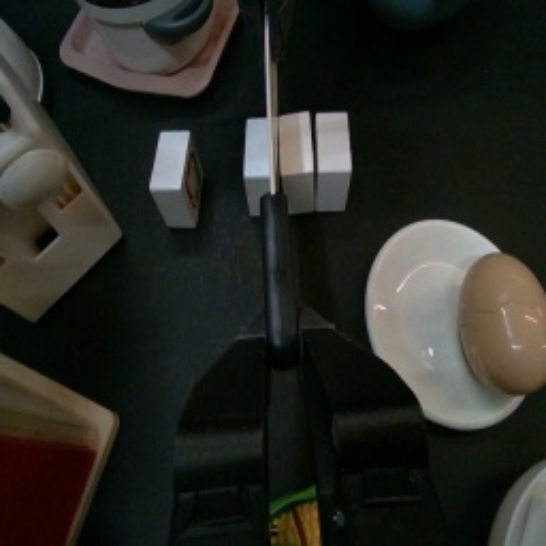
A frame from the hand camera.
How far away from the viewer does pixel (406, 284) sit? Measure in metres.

0.220

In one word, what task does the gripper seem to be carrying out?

Cutting

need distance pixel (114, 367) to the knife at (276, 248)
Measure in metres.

0.152

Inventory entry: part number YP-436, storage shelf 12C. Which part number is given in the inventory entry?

The part number is YP-436.

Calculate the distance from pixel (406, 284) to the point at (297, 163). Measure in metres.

0.094

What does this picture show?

A black gripper holds a thin, dark-handled utensil over a dark surface with white blocks, a brown egg-shaped object on a white dish, and other items around the edges.

